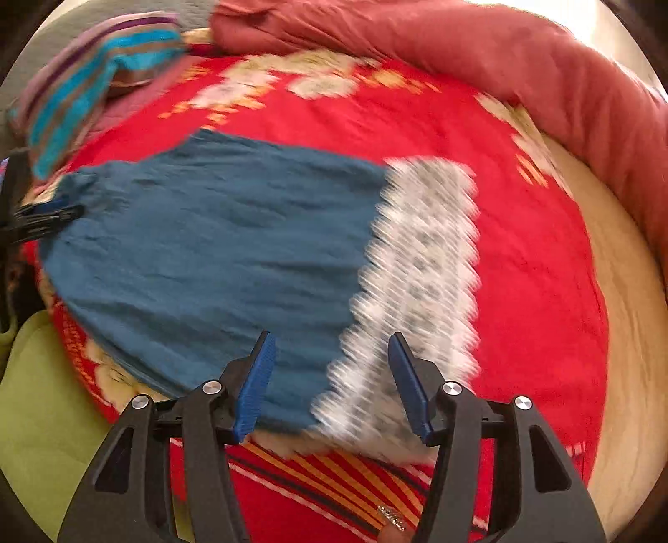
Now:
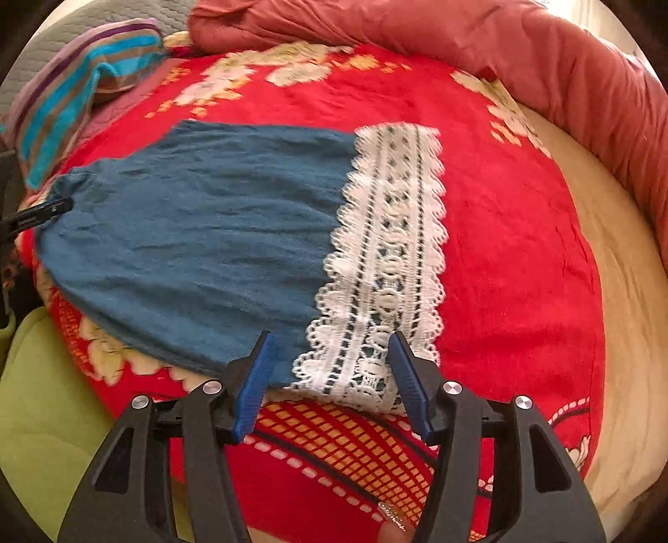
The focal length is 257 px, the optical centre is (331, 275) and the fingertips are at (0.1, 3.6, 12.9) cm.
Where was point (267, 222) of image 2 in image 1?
[292, 258]
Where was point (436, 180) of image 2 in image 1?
[470, 222]
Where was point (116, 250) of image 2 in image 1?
[124, 270]
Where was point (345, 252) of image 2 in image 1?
[372, 293]
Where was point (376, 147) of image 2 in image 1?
[408, 181]
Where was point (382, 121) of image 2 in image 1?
[414, 152]
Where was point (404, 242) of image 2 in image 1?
[437, 284]
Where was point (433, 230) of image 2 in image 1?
[466, 276]
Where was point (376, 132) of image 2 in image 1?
[409, 165]
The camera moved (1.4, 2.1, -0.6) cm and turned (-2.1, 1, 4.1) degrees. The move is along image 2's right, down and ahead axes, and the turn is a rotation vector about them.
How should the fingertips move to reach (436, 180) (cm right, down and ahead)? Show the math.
Match in image 1: (470, 222)
Lens distortion: too large to triangulate
Depth by eye ≈ 15.9 cm
Right of the camera ≈ 7.3 cm
Down from the camera ≈ -6.6 cm
Offset = (right, down, depth) - fingertips = (7.3, -6.6, 15.9) - (0.1, 3.6, 12.9) = (7.2, -10.2, 3.0) cm
Between the fingers? no
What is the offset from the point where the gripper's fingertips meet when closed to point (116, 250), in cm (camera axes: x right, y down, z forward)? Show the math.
Match in image 1: (124, 270)
Lens distortion: too large to triangulate
Depth by eye ≈ 15.9 cm
Right of the camera ≈ -18.1 cm
Down from the camera ≈ -2.1 cm
Offset = (right, down, depth) - fingertips = (-18.1, -2.1, 15.9) - (0.1, 3.6, 12.9) = (-18.2, -5.7, 3.0) cm
Between the fingers? no
